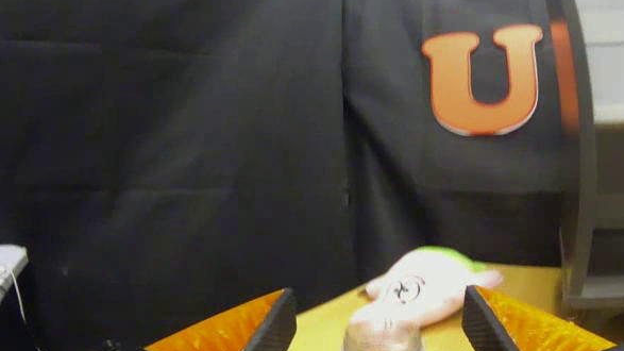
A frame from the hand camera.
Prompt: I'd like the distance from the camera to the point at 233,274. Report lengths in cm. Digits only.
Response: 86.6

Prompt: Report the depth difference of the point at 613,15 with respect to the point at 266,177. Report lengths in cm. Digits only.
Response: -55.7

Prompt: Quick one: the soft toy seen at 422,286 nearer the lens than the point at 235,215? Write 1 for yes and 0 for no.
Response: 1

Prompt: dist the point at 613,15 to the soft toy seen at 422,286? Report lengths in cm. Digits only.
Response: 61.5

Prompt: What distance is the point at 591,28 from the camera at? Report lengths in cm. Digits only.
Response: 37.7

